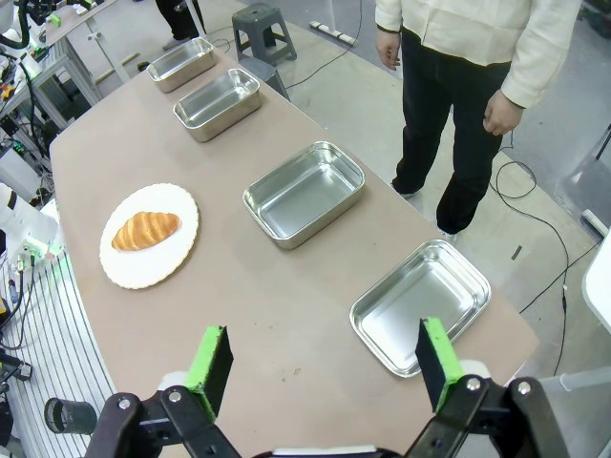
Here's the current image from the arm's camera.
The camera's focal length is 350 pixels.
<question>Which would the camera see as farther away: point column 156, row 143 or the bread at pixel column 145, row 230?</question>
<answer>point column 156, row 143</answer>
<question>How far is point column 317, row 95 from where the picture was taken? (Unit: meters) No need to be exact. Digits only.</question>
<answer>2.08</answer>
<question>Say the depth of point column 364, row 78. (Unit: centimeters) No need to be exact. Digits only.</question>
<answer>209</answer>
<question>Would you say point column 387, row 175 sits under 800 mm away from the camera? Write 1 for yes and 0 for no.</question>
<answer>0</answer>
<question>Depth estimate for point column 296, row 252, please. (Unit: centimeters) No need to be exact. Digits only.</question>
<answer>56</answer>
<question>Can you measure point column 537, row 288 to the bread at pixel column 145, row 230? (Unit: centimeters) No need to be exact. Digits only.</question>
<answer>154</answer>
